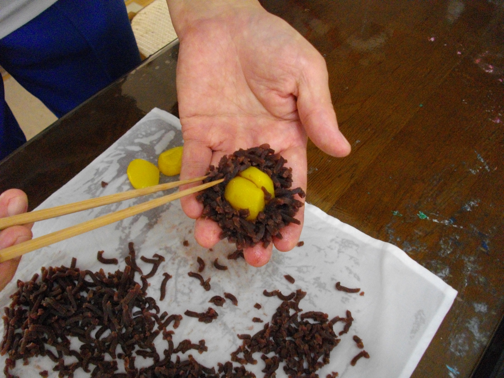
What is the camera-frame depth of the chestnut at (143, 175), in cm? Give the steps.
Edges: (127, 173), (159, 173)
Actual size parallel to the image plane ≈ 2.8 cm
Size in pixels = 159 - 127 = 32 px
Focal length ≈ 470 px
Depth = focal length × actual size / size in pixels = 470 × 2.8 / 32 = 41.1 cm
